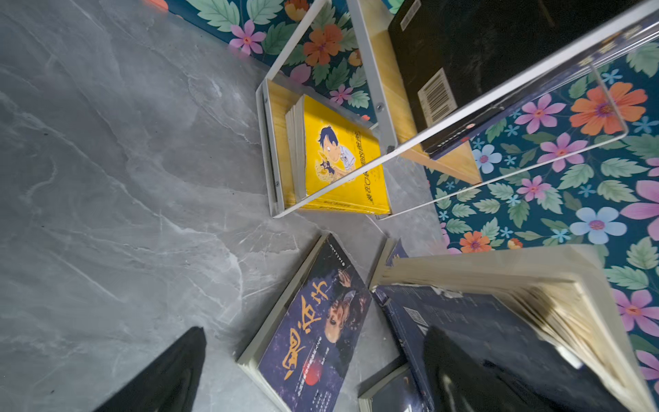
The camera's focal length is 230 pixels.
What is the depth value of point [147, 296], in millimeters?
220 mm
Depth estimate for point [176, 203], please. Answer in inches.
10.2 in
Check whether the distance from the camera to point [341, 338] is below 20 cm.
No
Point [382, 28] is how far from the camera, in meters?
0.252 m
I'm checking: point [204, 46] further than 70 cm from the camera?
No
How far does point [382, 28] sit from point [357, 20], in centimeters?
4.8 cm
